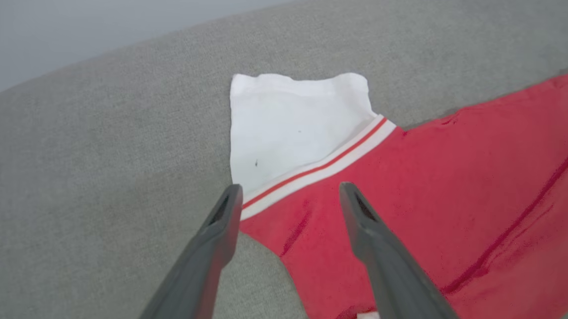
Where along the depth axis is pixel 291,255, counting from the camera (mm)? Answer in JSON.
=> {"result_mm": 212}
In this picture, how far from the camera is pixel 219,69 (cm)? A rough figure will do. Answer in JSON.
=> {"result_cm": 27}
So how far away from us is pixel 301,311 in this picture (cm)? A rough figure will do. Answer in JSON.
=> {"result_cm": 20}
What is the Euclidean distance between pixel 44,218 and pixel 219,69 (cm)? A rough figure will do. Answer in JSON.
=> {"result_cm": 23}
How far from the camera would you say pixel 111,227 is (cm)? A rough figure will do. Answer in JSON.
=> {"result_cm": 22}
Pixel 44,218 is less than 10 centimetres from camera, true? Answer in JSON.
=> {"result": false}
